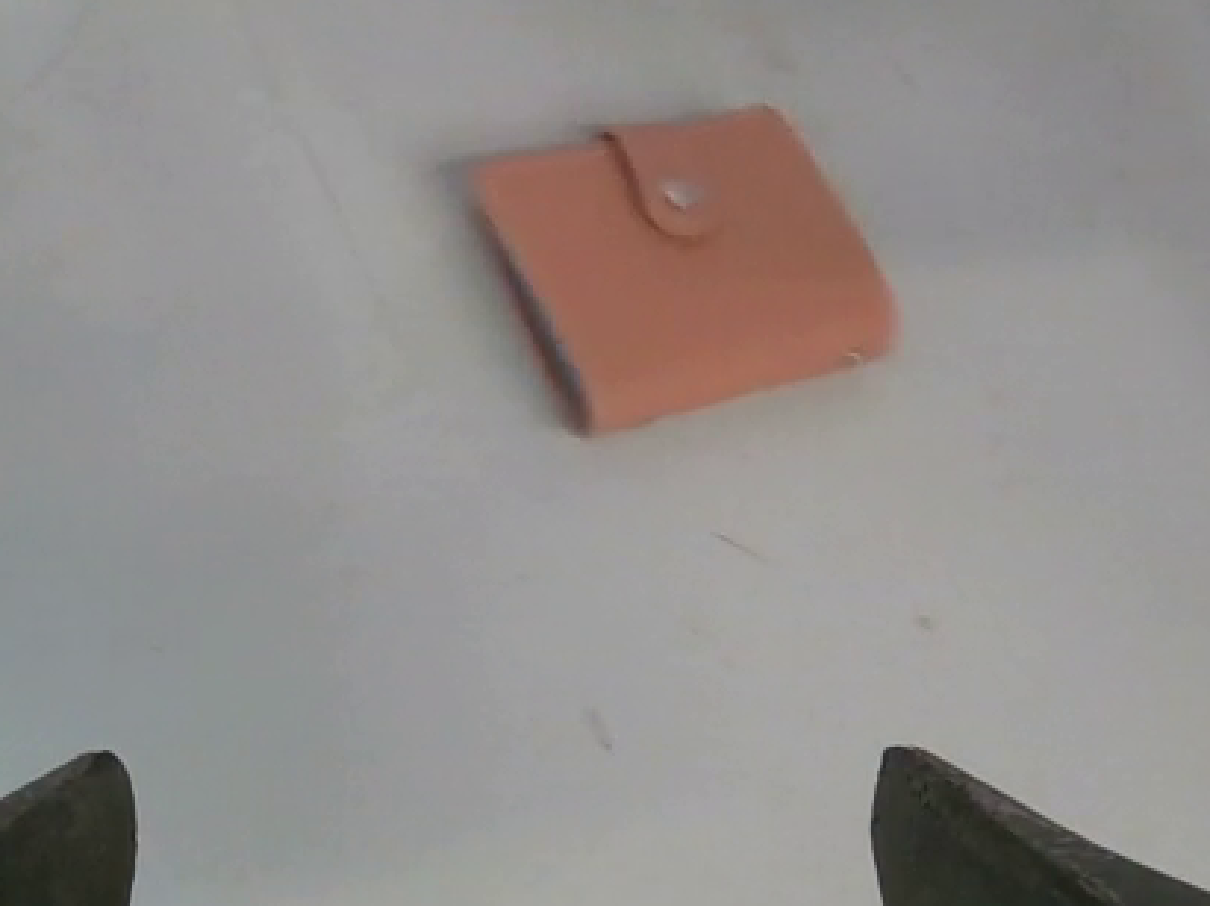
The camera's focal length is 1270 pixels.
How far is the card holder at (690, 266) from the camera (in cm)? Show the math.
Physical span ~ 7.9 cm
Edge pixels: (649, 123), (725, 401)
Span in pixels = sqrt((725 - 649)**2 + (401 - 123)**2) = 288 px
Distance from the camera = focal length * physical span / span in pixels = 1270 * 7.9 / 288 = 34.8 cm
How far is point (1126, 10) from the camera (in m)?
0.476
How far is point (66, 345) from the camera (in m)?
0.280
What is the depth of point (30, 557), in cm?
26.2
